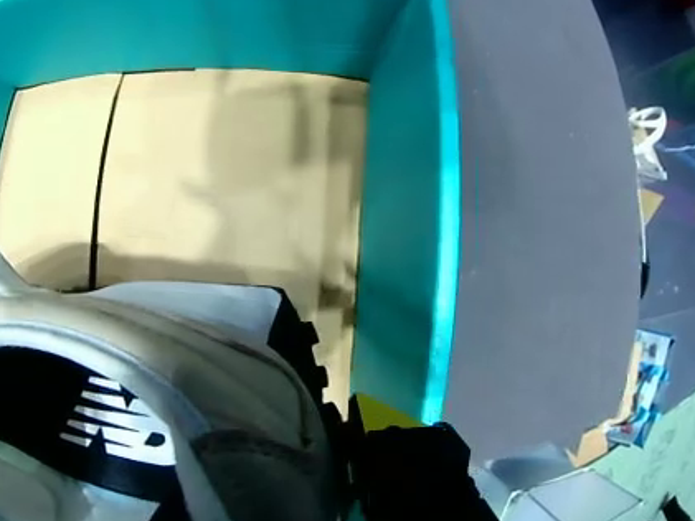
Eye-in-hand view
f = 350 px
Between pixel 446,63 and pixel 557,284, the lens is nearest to pixel 446,63.
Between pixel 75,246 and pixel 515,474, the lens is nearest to pixel 75,246.
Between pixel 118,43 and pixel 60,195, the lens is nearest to pixel 118,43.
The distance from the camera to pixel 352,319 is 263 mm.
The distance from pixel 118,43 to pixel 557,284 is 442 mm.
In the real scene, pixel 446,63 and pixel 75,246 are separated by 288 mm, point to point.
